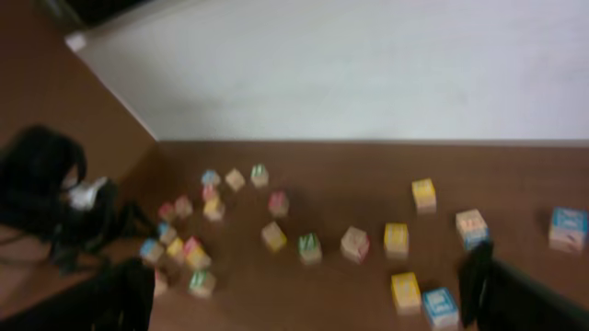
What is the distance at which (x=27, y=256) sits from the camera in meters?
0.82

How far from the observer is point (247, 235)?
59.3 centimetres

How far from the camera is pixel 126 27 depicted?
2.343ft

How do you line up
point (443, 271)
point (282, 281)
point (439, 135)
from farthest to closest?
1. point (439, 135)
2. point (282, 281)
3. point (443, 271)

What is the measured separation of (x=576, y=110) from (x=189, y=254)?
0.68 m

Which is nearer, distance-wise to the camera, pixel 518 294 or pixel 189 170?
pixel 518 294

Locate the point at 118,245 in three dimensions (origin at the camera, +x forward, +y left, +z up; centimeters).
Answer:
(72.6, 42.5, -20.0)

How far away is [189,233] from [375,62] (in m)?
0.52

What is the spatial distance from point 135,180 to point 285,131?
1.718ft

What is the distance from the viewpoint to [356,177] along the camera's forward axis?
59.1 cm

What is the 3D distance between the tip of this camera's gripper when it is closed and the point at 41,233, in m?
0.41

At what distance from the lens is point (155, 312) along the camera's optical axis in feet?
1.79

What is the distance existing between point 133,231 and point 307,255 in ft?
0.88

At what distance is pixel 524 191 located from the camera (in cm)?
44.4

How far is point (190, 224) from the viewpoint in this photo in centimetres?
68.2

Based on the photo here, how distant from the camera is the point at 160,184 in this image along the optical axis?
0.86 m

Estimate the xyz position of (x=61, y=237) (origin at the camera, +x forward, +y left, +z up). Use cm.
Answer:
(38.3, 29.9, -9.5)

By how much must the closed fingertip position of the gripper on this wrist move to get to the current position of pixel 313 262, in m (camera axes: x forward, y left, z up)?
(0.401, -0.036, -0.128)

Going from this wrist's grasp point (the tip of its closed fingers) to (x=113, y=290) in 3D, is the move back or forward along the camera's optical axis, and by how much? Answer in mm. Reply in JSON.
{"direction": "back", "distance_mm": 22}

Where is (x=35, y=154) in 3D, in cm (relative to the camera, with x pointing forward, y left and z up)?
(36.2, 31.4, 1.2)

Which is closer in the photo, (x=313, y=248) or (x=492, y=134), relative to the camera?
(x=313, y=248)

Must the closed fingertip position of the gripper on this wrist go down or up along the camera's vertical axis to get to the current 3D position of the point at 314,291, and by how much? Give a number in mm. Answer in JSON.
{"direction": "down", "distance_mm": 162}

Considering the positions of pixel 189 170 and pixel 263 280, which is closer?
pixel 263 280

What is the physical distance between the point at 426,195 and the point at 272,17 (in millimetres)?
403

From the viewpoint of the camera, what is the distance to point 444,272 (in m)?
0.41

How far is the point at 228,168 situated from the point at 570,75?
0.68m

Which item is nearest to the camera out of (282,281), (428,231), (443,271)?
(443,271)
